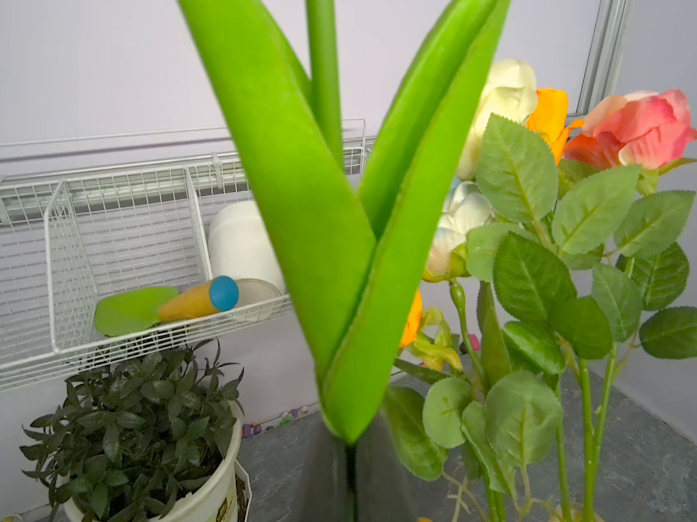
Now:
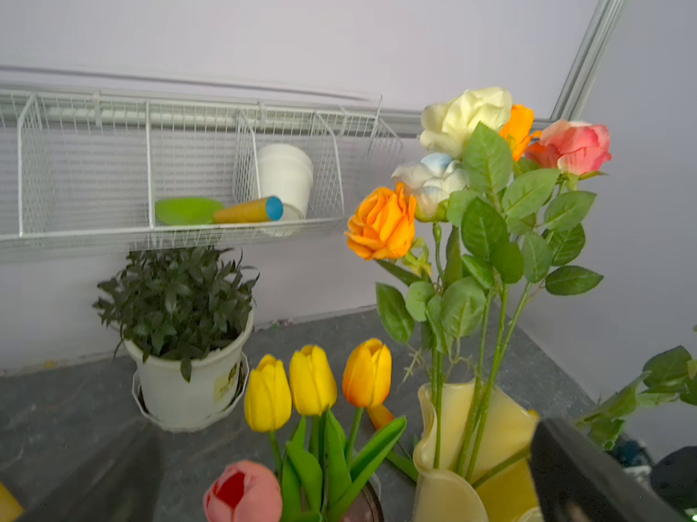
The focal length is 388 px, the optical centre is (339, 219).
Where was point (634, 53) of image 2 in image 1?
[662, 13]
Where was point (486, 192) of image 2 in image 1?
[524, 221]
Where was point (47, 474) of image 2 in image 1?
out of view
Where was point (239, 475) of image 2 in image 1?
out of view
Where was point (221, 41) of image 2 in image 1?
[150, 91]
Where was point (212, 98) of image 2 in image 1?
[152, 161]
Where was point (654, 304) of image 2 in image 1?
out of view
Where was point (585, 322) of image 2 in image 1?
hidden
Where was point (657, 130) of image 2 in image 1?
out of view
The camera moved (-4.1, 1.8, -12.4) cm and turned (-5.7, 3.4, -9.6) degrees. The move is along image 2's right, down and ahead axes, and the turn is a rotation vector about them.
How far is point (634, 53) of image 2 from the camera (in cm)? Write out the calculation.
In image 1: (662, 13)
Lens distortion: small, but non-square pixels can throw off triangulation
Depth by eye ~ 68.9 cm
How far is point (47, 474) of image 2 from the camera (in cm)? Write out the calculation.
In image 1: out of view, so can't triangulate
Depth by eye ~ 46.9 cm
